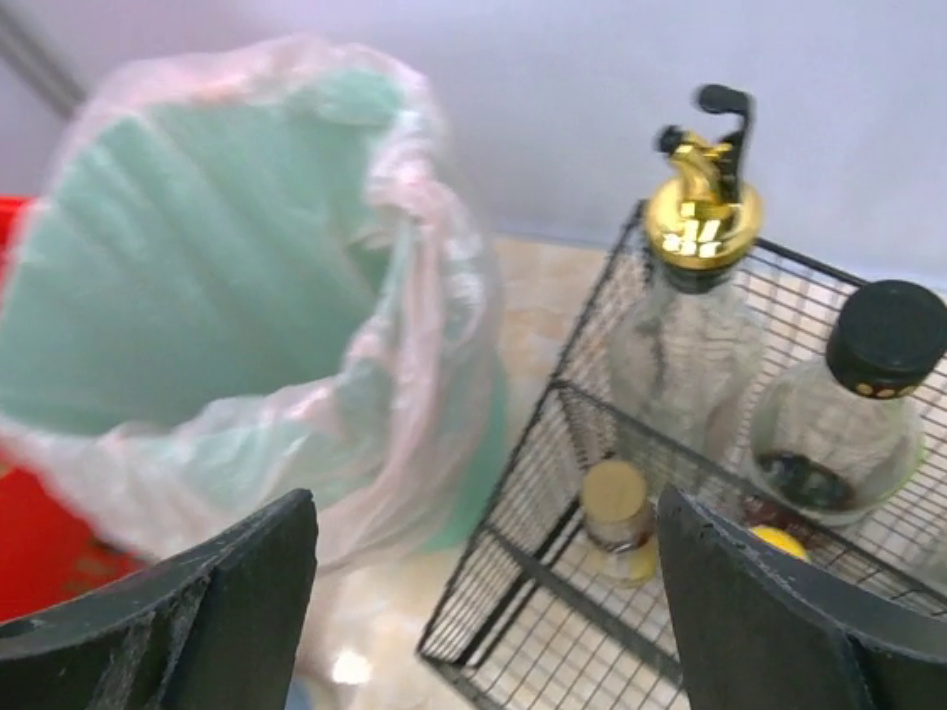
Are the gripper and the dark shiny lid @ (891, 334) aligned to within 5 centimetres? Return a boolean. false
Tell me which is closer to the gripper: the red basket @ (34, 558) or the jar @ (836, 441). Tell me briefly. Should be the jar.
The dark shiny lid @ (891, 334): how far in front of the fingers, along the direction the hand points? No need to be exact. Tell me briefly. Looks like 6 centimetres.
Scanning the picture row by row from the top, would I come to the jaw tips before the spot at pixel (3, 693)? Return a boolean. True.
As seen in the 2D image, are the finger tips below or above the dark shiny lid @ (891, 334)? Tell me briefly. In the 2D image, the finger tips are below the dark shiny lid @ (891, 334).
